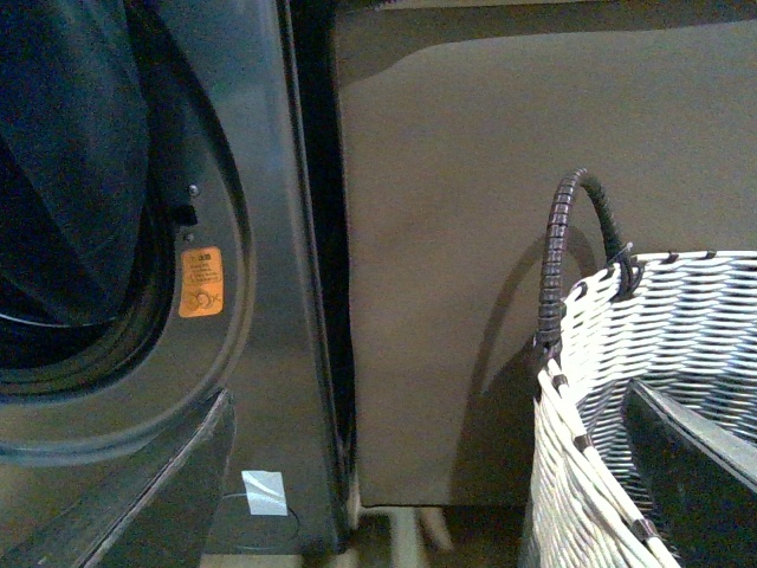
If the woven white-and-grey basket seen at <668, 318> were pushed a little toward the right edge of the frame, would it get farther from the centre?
Yes
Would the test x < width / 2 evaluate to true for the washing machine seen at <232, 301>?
Yes
